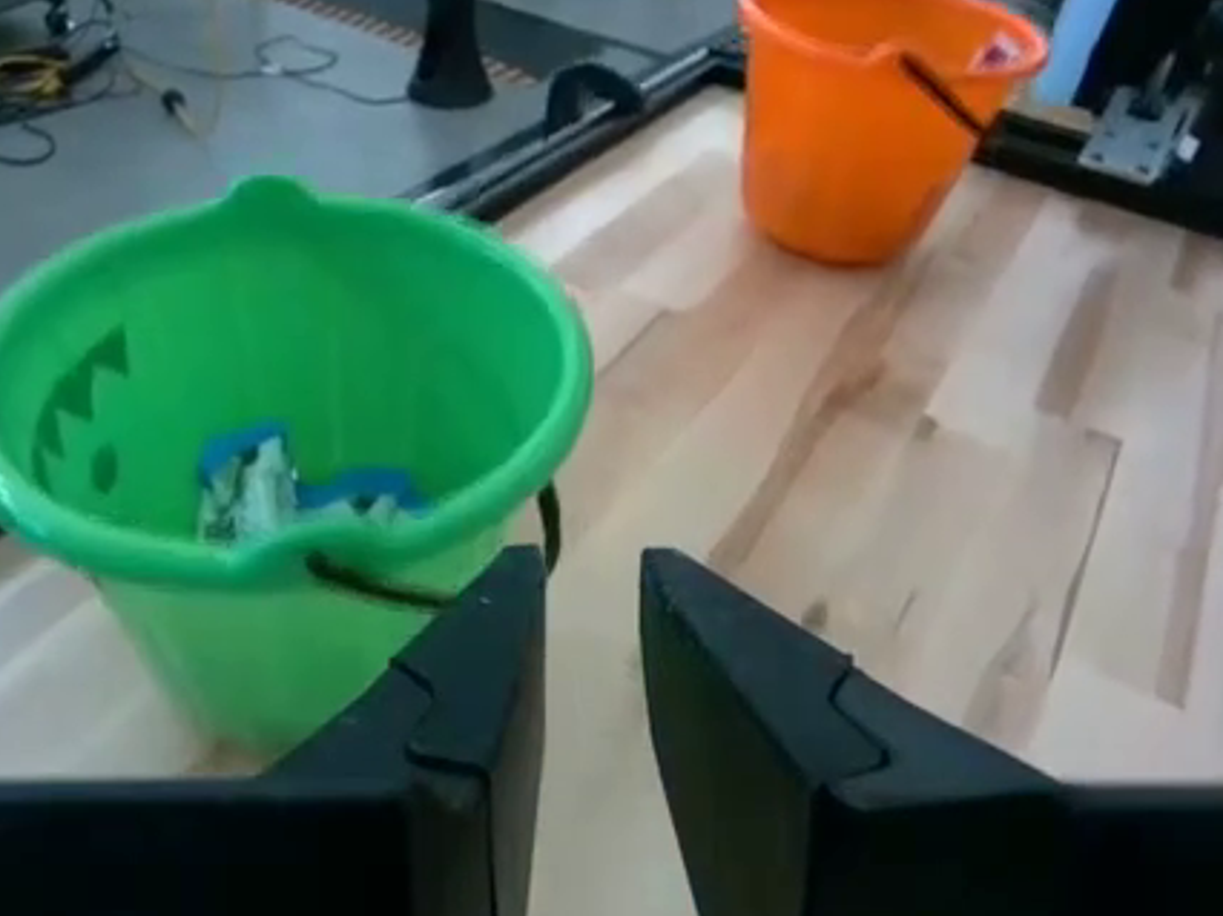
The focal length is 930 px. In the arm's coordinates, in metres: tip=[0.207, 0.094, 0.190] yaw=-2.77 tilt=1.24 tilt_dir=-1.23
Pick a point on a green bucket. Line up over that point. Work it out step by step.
Green bucket: pixel (340, 317)
Spot straight below the gripper: below the picture
Gap right in the picture ≈ -0.061 m
Gap up in the picture ≈ 0.196 m
Picture right, in the arm's axes = (cos(yaw), sin(yaw)) = (cos(-2.77), sin(-2.77)) = (-0.932, -0.363)
Picture up, in the arm's axes = (-sin(yaw), cos(yaw)) = (0.363, -0.932)
Move = gap right × picture right + gap up × picture up = -0.061 × (-0.932, -0.363) + 0.196 × (0.363, -0.932) = (0.128, -0.161) m
Target = tip + move = (0.207, 0.094) + (0.128, -0.161) = (0.335, -0.067) m
Length of the move = √(0.128² + (-0.161)²) = 0.206 m
Lined up before moving (within 0.02 m)? 0.206 ≥ 0.02, so no
